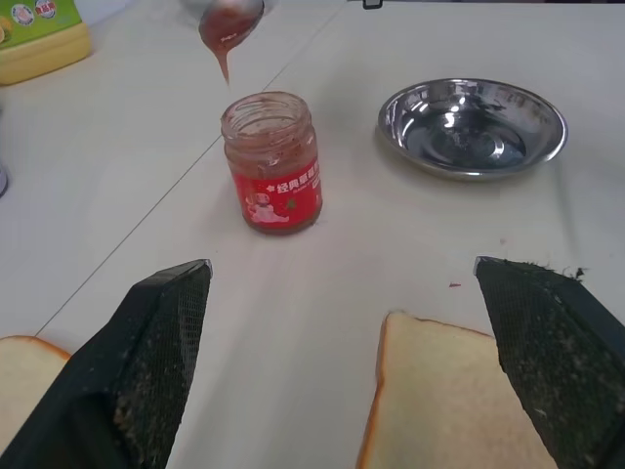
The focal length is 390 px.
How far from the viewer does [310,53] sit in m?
0.484

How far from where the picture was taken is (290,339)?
0.217 metres

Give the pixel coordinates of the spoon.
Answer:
[230,15]

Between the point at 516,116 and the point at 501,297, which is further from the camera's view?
the point at 516,116

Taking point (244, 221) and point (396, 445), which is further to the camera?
point (244, 221)

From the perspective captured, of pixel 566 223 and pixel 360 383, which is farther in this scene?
pixel 566 223

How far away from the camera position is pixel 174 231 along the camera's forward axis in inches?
11.26

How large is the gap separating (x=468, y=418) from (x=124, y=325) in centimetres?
16.6

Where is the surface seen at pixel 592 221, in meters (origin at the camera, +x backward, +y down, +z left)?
(-0.251, -0.011, -0.185)

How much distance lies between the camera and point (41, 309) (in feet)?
0.813

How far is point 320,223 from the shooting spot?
10.89 inches

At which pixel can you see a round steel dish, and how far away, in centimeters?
(390, 108), 32.7 centimeters

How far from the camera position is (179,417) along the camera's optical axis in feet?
0.248

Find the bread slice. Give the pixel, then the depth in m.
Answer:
[460, 400], 0.180 m

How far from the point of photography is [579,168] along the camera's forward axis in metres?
0.288

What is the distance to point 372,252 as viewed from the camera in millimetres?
253

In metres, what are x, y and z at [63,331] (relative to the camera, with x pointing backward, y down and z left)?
(-0.234, 0.058, 0.151)

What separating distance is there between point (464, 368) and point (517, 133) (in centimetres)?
21.3

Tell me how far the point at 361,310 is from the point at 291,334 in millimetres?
43
